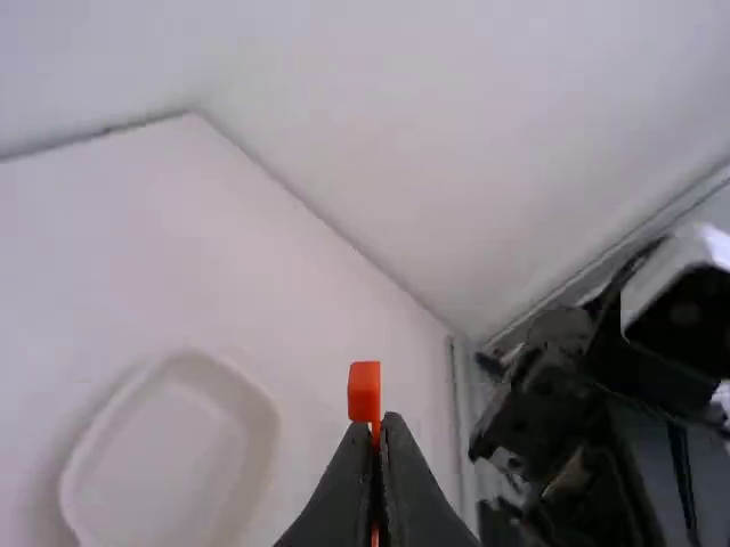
Next: pixel (548, 242) or pixel (645, 90), which is closer to the camera? Answer: pixel (645, 90)
What is the depth value of pixel (404, 66) (mm)? No need to be exact. Digits only. Answer: 777
Does pixel (322, 496) sit beyond the 40 millimetres mark from the camera? Reply YES or NO. Answer: YES.
Is pixel (58, 358) nearer the camera than pixel (581, 394) is? Reply YES or NO. Answer: NO.
distance camera pixel (499, 441)
Use mm. No need to be exact. Digits only. Answer: 189
What's the as-the-crow-flies distance from pixel (581, 394) to pixel (645, 90) (mm)? No need to be exact. Digits only. Answer: 787
